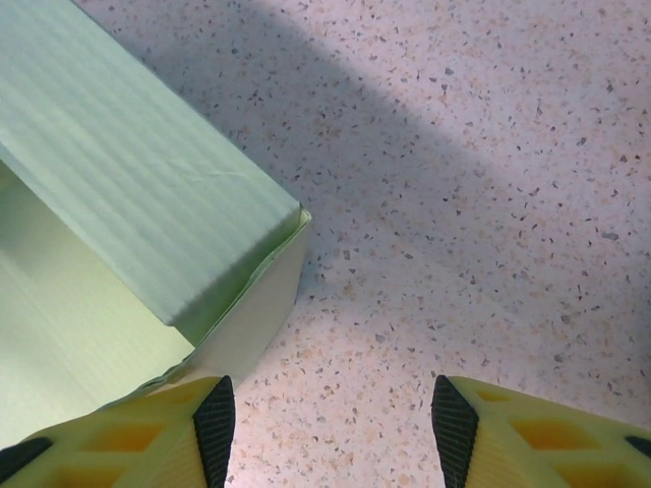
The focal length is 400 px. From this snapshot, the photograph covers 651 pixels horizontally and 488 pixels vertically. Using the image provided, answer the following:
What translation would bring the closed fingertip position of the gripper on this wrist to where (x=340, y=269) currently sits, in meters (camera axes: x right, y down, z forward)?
(0.005, -0.025, 0.090)

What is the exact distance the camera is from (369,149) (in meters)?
0.19

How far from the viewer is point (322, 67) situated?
0.659 feet

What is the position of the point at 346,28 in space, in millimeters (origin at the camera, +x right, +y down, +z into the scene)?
(10, -113, 204)

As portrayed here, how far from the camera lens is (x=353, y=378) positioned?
17.4 cm

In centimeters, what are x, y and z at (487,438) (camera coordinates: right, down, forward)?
(2.6, 3.1, 6.4)

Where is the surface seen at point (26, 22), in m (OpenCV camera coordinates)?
(-0.071, -0.053, 0.094)

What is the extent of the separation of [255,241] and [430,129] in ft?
0.45

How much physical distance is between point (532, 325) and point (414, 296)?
0.05m

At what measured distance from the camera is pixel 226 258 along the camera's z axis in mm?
82

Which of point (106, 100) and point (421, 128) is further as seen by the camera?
point (421, 128)

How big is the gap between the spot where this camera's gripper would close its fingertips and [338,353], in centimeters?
8.4

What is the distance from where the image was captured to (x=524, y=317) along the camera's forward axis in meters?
0.17

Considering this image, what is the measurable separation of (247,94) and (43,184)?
13.6 cm

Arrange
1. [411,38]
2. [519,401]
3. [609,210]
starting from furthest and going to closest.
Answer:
[411,38], [609,210], [519,401]

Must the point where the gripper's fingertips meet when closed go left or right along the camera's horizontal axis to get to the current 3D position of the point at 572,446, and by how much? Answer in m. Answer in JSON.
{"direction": "right", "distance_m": 0.038}

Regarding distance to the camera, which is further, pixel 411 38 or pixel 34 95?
pixel 411 38

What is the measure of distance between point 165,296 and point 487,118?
0.571 feet

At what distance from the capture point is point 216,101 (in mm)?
201

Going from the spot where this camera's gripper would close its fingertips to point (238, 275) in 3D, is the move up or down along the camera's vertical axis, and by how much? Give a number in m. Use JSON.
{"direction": "up", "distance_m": 0.029}

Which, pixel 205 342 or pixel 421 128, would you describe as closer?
pixel 205 342

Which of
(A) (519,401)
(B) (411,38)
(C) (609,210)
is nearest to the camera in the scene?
(A) (519,401)

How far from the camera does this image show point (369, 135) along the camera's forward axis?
19.3 centimetres

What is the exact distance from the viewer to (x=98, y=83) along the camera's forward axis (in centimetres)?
9.1

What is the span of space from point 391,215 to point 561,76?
0.362 ft

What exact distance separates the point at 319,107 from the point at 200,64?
6.7 cm

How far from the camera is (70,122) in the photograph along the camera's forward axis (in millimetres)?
87
